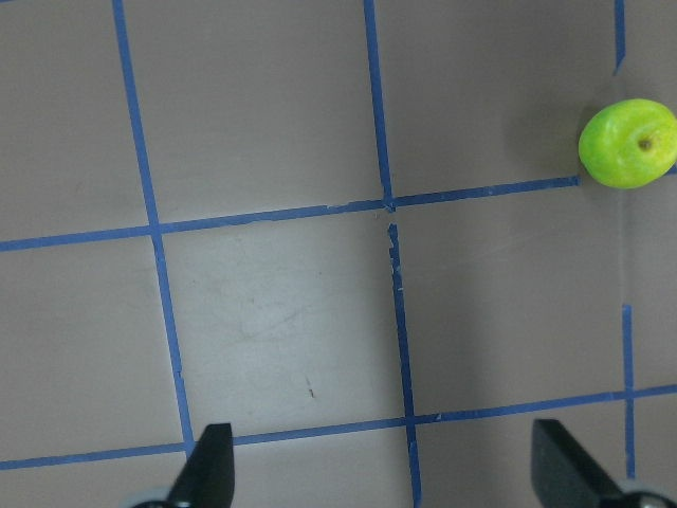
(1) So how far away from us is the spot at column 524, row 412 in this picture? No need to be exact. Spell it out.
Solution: fifty-three centimetres
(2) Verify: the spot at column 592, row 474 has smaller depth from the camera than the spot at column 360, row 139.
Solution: yep
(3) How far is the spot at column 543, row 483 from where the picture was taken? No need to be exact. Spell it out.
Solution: fourteen centimetres
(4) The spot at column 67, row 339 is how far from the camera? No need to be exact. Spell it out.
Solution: fifty-one centimetres
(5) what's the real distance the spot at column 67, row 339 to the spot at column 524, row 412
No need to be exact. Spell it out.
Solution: forty-nine centimetres
